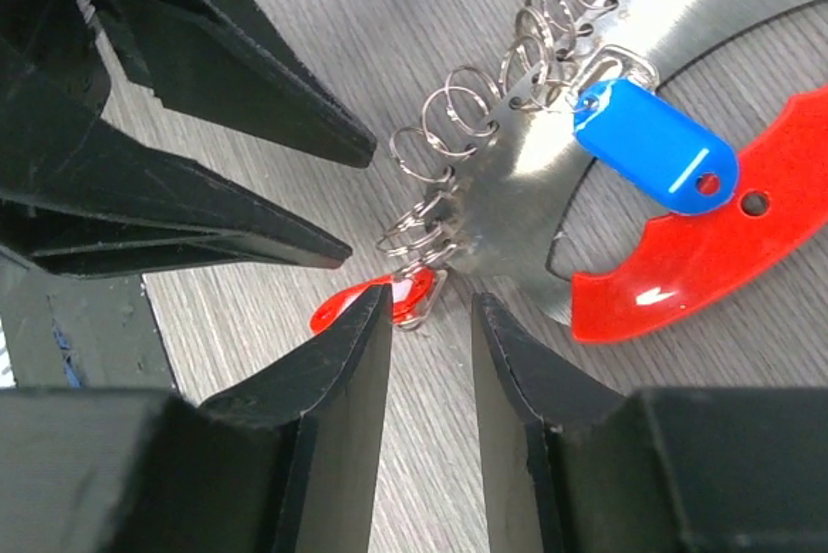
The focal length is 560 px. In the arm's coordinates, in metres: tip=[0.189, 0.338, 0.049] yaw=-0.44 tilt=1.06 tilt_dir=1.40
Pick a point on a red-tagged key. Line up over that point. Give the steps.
Red-tagged key: pixel (415, 292)
Spot straight below the gripper: (474, 306)
Error right in the picture ≈ -0.016 m
Error up in the picture ≈ 0.005 m
Picture right, in the arm's axes = (cos(yaw), sin(yaw)) = (cos(-0.44), sin(-0.44)) = (0.905, -0.426)
Picture up, in the arm's axes = (-sin(yaw), cos(yaw)) = (0.426, 0.905)
Move = error right × picture right + error up × picture up = -0.016 × (0.905, -0.426) + 0.005 × (0.426, 0.905) = (-0.012, 0.011) m
Goal = tip + move = (0.189, 0.338) + (-0.012, 0.011) = (0.177, 0.349) m
Distance to move = √((-0.012)² + 0.011²) = 0.016 m
Already lined up (within 0.02 m)? 0.016 < 0.02, so yes
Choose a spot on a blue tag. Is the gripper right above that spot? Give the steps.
Blue tag: pixel (671, 157)
Spot straight below the gripper: (474, 306)
Error right in the picture ≈ 0.061 m
Error up in the picture ≈ 0.040 m
Picture right, in the arm's axes = (cos(yaw), sin(yaw)) = (cos(-0.44), sin(-0.44)) = (0.905, -0.426)
Picture up, in the arm's axes = (-sin(yaw), cos(yaw)) = (0.426, 0.905)
Move = error right × picture right + error up × picture up = 0.061 × (0.905, -0.426) + 0.040 × (0.426, 0.905) = (0.072, 0.010) m
Goal = tip + move = (0.189, 0.338) + (0.072, 0.010) = (0.261, 0.348) m
Distance to move = √(0.072² + 0.010²) = 0.073 m
Lined up (within 0.02 m)? 0.073 ≥ 0.02, so no
